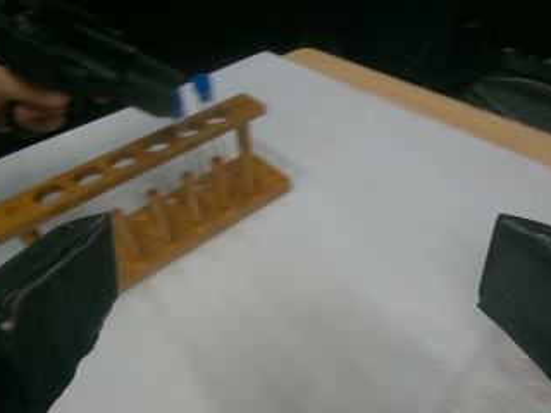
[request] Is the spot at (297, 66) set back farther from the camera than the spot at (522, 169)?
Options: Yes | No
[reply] Yes
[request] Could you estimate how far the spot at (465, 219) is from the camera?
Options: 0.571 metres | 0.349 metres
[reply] 0.349 metres
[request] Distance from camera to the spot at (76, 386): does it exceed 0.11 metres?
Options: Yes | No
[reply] Yes
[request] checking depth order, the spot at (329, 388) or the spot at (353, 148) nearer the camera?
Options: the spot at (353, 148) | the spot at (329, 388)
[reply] the spot at (329, 388)
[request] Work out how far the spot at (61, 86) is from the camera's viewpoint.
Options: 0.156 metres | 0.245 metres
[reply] 0.245 metres
